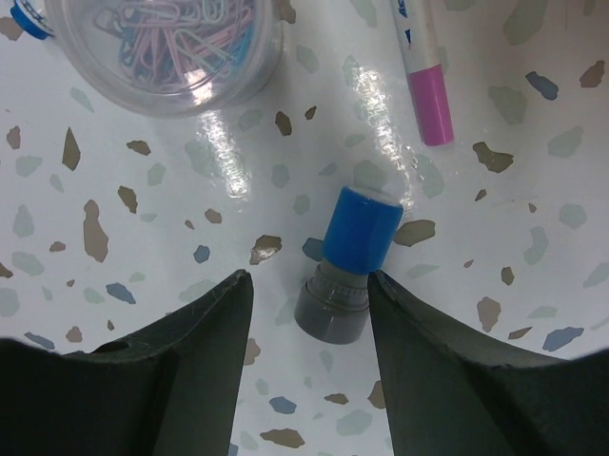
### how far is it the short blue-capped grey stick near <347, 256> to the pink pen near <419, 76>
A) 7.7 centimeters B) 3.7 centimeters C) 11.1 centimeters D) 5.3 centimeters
A

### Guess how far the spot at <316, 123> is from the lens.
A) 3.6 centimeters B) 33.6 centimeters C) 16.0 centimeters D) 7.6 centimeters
C

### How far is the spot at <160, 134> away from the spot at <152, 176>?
1.9 centimeters

